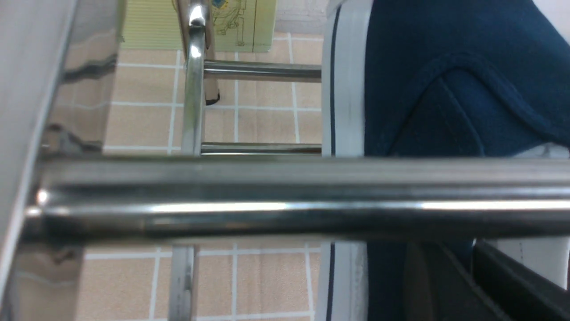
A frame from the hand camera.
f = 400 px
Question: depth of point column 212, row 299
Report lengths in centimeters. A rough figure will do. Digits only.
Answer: 25

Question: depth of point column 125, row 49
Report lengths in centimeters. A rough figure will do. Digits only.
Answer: 35

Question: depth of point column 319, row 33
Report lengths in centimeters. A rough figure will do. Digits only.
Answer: 39

